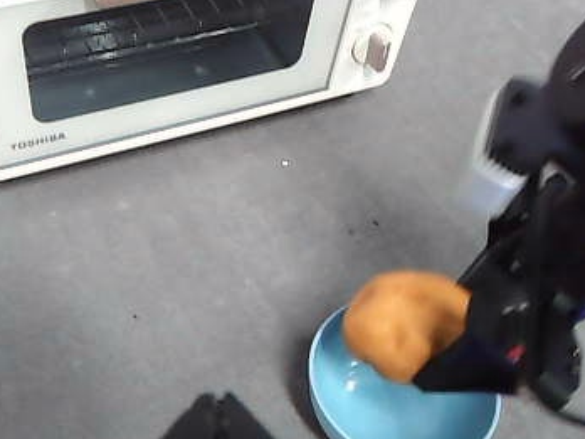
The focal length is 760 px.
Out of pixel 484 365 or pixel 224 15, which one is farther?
pixel 224 15

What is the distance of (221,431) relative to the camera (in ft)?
0.363

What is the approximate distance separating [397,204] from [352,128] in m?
0.091

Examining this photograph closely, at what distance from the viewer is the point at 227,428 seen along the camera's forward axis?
0.112 m

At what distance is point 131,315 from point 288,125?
9.50 inches

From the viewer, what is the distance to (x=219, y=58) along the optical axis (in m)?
0.586

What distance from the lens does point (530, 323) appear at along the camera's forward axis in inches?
14.96

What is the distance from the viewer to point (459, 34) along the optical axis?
0.815 metres

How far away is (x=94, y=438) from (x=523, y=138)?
310 millimetres

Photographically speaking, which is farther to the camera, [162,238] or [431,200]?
[431,200]

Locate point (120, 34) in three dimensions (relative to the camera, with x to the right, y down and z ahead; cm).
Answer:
(-11.8, -12.7, 52.2)

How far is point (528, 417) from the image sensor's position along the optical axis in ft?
1.787

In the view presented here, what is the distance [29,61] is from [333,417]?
31.0 centimetres

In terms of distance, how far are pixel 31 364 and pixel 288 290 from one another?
195 millimetres

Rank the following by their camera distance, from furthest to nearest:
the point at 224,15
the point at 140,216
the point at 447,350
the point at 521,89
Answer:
the point at 140,216, the point at 224,15, the point at 447,350, the point at 521,89

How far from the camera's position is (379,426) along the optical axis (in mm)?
508

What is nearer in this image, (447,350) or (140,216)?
(447,350)

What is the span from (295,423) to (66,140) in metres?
0.269

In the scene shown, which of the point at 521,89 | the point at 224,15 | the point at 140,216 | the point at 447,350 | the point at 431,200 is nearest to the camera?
the point at 521,89

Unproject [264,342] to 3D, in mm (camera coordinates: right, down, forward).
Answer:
(-20, 88, 544)

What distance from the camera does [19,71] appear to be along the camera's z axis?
50.1cm

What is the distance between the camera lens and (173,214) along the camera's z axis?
603 mm

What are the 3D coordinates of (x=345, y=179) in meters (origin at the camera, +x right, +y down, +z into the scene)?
(0.044, -0.034, 0.659)
